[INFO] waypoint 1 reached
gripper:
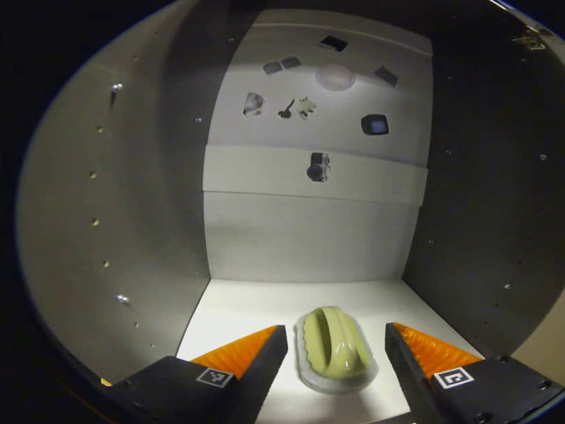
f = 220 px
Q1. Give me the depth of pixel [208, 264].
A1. 354 millimetres

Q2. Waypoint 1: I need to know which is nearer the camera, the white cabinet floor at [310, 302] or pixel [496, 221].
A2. pixel [496, 221]

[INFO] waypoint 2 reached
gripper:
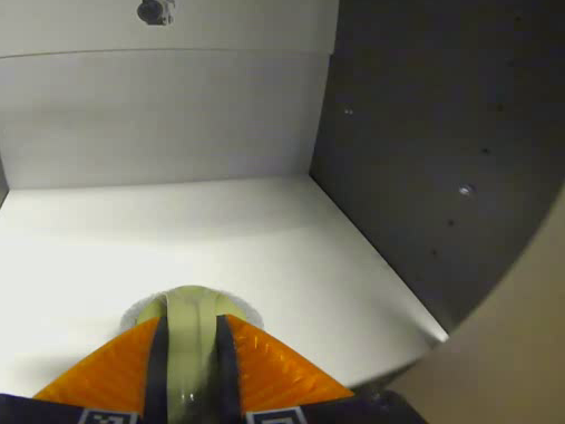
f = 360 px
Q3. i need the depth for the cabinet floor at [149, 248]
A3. 304 millimetres

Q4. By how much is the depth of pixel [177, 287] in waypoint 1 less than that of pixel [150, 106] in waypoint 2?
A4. 112 millimetres

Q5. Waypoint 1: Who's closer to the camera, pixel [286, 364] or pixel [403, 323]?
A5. pixel [286, 364]

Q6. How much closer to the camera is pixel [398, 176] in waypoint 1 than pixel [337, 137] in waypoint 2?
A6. 80 millimetres

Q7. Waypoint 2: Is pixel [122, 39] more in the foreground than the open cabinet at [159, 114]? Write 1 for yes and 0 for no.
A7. 1

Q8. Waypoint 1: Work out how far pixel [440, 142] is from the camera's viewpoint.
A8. 271 millimetres

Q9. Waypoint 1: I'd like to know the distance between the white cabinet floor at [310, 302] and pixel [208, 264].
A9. 187 millimetres

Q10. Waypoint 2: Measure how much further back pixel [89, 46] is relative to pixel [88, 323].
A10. 43 millimetres

